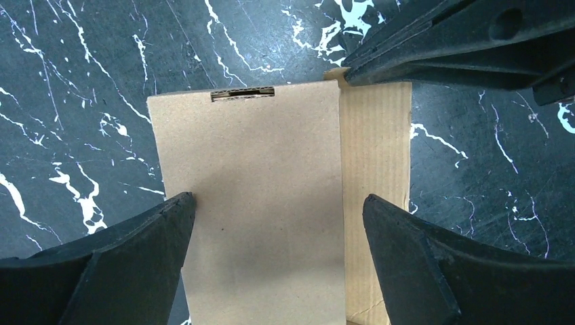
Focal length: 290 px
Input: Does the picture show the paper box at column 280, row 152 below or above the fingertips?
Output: Above.
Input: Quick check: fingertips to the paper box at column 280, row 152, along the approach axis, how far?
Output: 14 millimetres forward.
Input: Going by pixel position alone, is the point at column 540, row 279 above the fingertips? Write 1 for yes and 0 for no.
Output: 0.
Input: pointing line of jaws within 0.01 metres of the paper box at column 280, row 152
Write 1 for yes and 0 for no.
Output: 0
